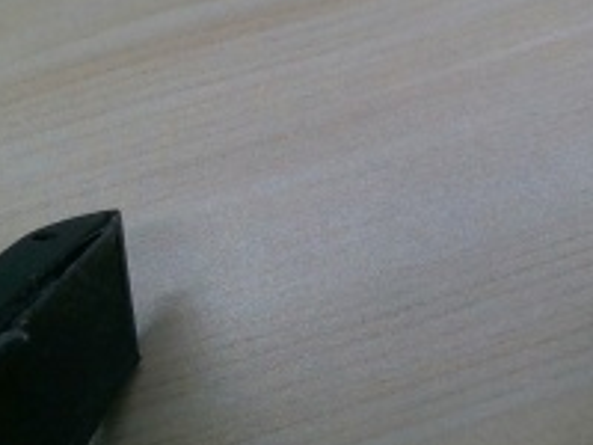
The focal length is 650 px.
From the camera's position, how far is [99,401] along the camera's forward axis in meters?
0.085

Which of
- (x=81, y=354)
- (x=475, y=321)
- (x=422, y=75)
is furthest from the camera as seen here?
(x=422, y=75)

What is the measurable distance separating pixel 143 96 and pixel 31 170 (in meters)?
0.024

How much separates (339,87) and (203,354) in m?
0.055

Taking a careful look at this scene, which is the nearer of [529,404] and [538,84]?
[529,404]

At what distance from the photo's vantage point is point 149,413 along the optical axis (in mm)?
103

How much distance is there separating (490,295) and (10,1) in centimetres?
11.5

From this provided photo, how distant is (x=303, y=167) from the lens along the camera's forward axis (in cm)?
11.7

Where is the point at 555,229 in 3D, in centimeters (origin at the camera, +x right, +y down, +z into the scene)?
(4.4, 0.1, 10.5)

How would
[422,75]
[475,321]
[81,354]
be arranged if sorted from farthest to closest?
[422,75] → [475,321] → [81,354]

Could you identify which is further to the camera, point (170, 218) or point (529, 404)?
point (170, 218)

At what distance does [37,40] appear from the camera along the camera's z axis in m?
0.137

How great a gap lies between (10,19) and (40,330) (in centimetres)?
9.2

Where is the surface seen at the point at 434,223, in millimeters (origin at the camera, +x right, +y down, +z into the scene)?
(24, 0, 109)

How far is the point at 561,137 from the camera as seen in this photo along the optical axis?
112mm

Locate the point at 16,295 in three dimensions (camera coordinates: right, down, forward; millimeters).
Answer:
(-29, 7, 71)

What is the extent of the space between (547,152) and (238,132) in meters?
0.057

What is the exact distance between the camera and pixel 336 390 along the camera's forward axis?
3.94 inches

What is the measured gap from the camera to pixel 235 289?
109 millimetres

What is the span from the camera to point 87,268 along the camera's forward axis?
3.16 inches

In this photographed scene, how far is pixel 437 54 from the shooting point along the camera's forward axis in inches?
4.84

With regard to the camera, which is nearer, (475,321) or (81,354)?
(81,354)
